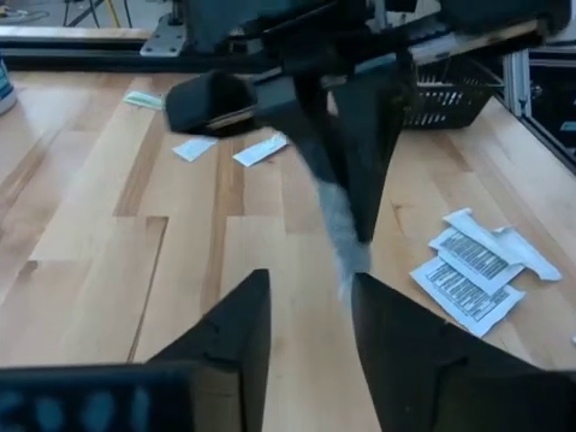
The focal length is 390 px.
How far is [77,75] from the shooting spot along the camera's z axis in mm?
477

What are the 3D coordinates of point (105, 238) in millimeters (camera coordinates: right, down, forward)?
(-130, 16, 272)

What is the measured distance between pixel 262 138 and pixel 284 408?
10.13 inches

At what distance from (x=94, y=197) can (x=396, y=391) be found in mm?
291

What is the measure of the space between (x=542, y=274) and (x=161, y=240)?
26.4 centimetres

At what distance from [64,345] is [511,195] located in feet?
1.143

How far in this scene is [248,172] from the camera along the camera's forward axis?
0.340m

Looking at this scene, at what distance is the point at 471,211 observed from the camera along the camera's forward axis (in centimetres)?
31.4

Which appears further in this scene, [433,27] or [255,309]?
[433,27]

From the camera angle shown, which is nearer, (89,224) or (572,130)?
(89,224)

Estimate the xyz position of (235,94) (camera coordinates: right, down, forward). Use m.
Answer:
(-0.029, -0.067, 0.214)

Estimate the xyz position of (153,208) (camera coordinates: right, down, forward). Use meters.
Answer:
(-0.105, -0.006, 0.299)

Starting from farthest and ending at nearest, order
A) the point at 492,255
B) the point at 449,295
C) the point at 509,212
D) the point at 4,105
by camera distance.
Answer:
1. the point at 4,105
2. the point at 509,212
3. the point at 492,255
4. the point at 449,295

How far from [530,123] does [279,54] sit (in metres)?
0.377

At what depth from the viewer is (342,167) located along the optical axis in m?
0.194

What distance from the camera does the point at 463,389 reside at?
5.4 cm

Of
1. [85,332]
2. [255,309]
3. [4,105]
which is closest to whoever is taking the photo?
[255,309]

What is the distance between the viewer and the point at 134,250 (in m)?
0.265

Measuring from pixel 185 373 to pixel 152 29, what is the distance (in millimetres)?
638

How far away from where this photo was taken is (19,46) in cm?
49.4

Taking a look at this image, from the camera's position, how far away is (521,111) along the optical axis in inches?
17.75

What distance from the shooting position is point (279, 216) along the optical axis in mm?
299

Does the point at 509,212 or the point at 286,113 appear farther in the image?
the point at 509,212
